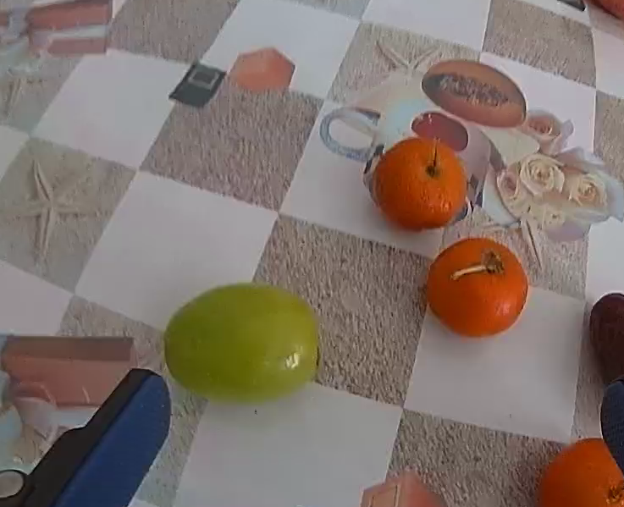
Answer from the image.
I want to know how far the point at (x=60, y=271) is from the camera.
A) 417 mm
B) 196 mm
Answer:
B) 196 mm
The point at (x=588, y=92) — depth?
A) 240 mm
B) 898 mm
C) 1734 mm
D) 464 mm
Answer:
A) 240 mm
Which is closer: the point at (x=178, y=259), the point at (x=201, y=67)?
A) the point at (x=178, y=259)
B) the point at (x=201, y=67)
Answer:
A) the point at (x=178, y=259)
Find the depth of the point at (x=129, y=289).
A) 395 mm
B) 194 mm
C) 805 mm
D) 1640 mm
Answer:
B) 194 mm
the depth at the point at (x=96, y=371)?
A) 179 mm
B) 315 mm
Answer:
A) 179 mm
